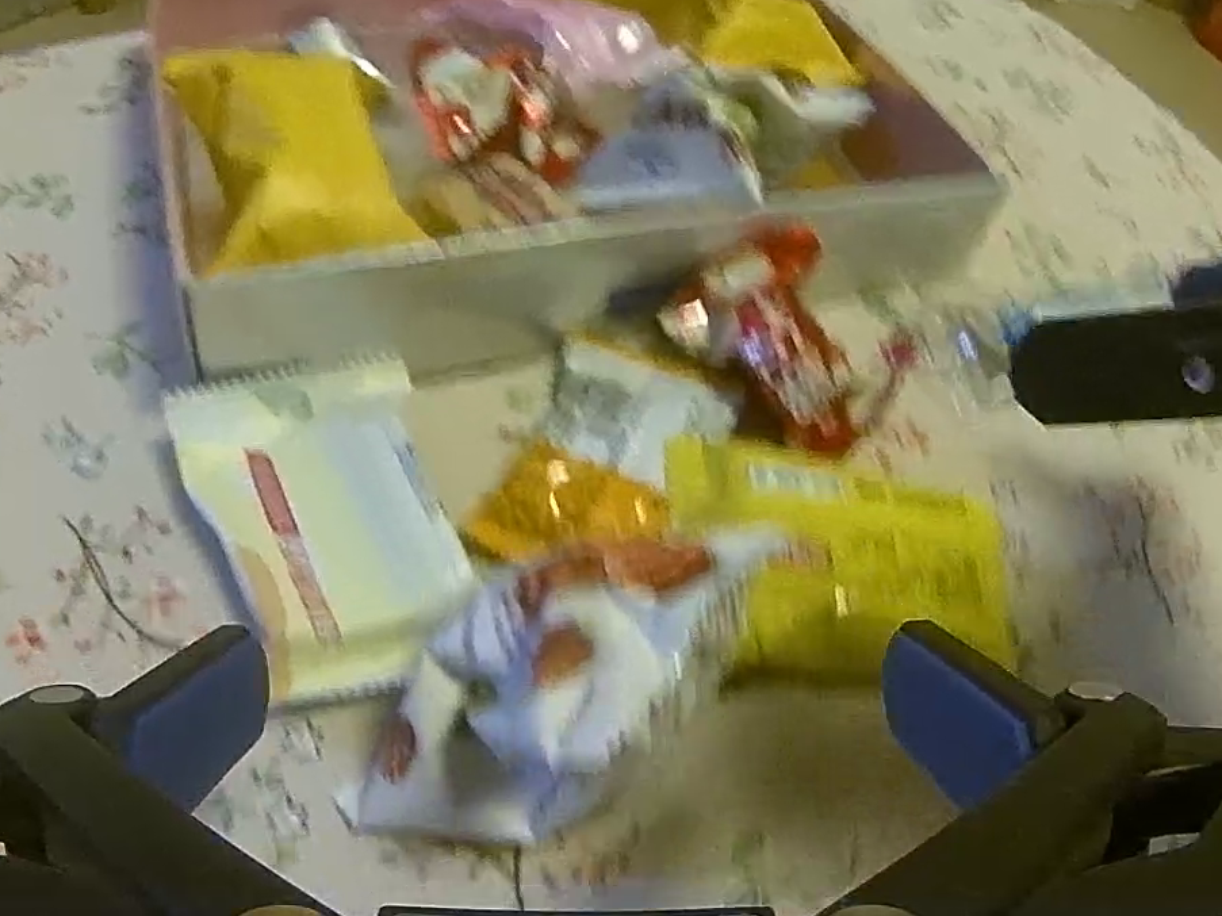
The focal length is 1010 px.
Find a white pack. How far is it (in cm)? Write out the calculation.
Pixel: (305, 527)
Endpoints: (228, 562), (429, 491)
Apparent size = √((429 − 228)² + (562 − 491)²) = 213 px
Actual size ≈ 4.9 cm
Depth = focal length × actual size ÷ apparent size = 1010 × 4.9 ÷ 213 = 23.2 cm
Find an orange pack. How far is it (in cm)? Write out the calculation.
Pixel: (567, 506)
Endpoints: (472, 510), (638, 481)
Apparent size = √((638 − 472)² + (510 − 481)²) = 169 px
Actual size ≈ 4.0 cm
Depth = focal length × actual size ÷ apparent size = 1010 × 4.0 ÷ 169 = 23.9 cm
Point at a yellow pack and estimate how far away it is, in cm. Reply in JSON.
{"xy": [864, 555], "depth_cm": 21.9}
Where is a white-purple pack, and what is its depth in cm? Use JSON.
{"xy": [539, 675], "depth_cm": 16.2}
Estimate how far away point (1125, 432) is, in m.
0.300
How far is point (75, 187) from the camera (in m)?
0.308
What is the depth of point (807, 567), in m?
0.215
